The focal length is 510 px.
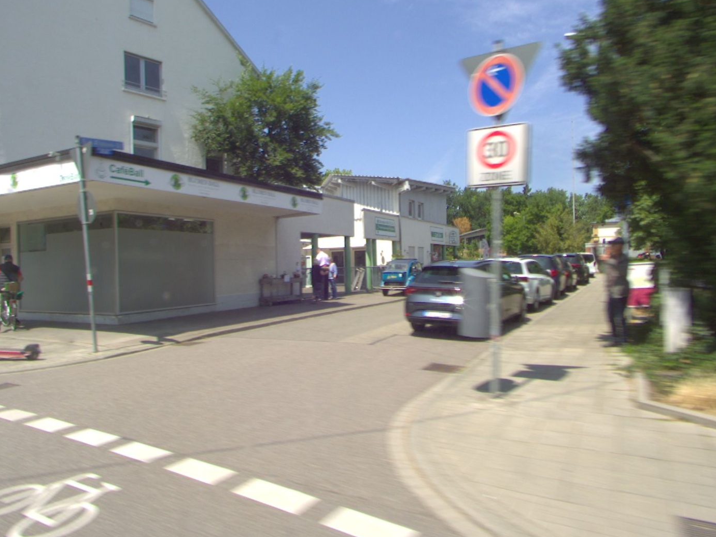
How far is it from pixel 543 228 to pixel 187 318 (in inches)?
1884

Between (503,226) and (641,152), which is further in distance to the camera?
(503,226)

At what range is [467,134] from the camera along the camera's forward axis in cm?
544

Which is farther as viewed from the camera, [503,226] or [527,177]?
[503,226]

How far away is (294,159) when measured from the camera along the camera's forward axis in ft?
67.7

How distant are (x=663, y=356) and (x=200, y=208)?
39.2ft

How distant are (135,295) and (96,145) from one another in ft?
15.2

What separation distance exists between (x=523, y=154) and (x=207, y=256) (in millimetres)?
11509

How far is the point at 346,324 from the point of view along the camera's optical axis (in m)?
12.4

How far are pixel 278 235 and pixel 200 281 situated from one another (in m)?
4.17

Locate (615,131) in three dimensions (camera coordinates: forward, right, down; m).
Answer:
(6.73, 3.26, -1.68)

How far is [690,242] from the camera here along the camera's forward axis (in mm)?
6047

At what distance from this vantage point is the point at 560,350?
26.1 feet

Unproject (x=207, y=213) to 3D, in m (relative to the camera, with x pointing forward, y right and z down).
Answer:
(14.93, -4.51, -1.58)

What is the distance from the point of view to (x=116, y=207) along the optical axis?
12.2m

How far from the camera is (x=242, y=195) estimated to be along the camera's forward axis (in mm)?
13066

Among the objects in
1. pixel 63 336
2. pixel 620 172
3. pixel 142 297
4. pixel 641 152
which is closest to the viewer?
pixel 641 152

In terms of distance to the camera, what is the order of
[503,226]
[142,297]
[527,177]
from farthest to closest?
1. [503,226]
2. [142,297]
3. [527,177]

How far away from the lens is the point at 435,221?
126ft

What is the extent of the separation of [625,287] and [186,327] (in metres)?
9.05

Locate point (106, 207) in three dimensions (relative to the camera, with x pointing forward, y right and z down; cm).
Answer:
(1227, -628, -146)

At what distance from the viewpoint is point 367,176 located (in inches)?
1281

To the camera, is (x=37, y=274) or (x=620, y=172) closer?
(x=620, y=172)
